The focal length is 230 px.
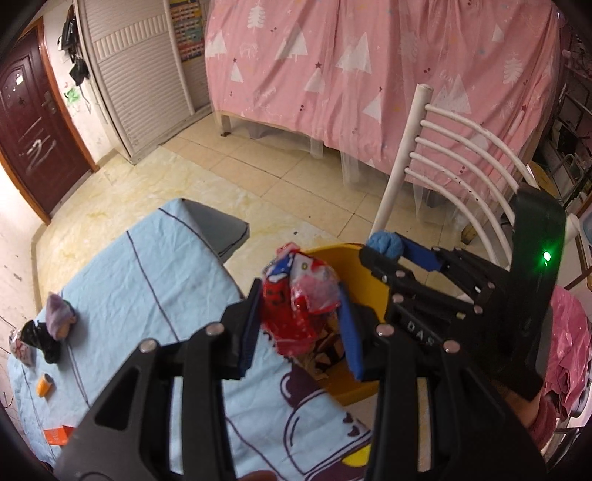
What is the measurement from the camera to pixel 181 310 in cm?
18.5

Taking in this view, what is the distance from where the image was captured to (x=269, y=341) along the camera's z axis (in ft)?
0.571

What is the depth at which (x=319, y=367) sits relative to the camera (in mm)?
407

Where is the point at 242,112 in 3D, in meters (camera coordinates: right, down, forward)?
(-0.393, -0.836, 1.388)

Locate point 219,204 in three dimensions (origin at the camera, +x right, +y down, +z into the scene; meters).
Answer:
(-0.474, -0.174, 1.281)

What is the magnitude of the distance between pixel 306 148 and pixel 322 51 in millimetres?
689

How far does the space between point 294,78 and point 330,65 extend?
22.9cm

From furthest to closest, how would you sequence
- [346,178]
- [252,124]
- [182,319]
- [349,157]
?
1. [252,124]
2. [346,178]
3. [349,157]
4. [182,319]

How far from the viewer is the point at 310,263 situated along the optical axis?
11.6 centimetres

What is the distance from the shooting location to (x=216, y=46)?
3.517 feet

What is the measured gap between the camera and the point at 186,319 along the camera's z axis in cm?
18.1

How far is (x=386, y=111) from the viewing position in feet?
2.968

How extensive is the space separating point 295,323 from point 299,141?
5.182 ft

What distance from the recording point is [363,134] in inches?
40.95

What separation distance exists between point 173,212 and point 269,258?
0.841m

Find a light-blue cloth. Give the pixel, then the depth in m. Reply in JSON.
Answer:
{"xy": [155, 281], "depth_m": 0.201}

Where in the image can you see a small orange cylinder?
(45, 384)

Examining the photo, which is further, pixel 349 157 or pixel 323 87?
pixel 349 157

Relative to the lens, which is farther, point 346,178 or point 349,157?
point 346,178
